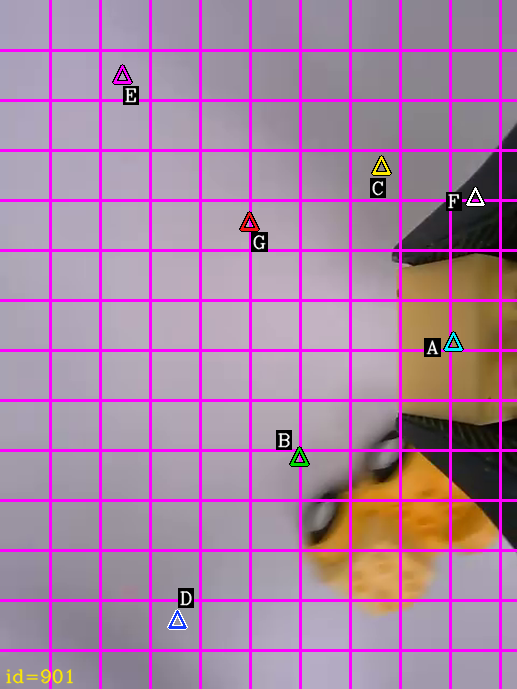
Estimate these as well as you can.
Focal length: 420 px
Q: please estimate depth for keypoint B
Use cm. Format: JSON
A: {"estimate_cm": 21.6}
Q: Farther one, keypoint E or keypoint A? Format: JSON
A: {"estimate": "keypoint E"}
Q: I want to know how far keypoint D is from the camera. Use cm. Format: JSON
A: {"estimate_cm": 26.8}
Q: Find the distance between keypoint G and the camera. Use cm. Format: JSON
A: {"estimate_cm": 18.0}
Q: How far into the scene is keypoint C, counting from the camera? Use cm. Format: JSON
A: {"estimate_cm": 16.7}
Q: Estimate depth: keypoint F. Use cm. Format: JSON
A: {"estimate_cm": 6.0}
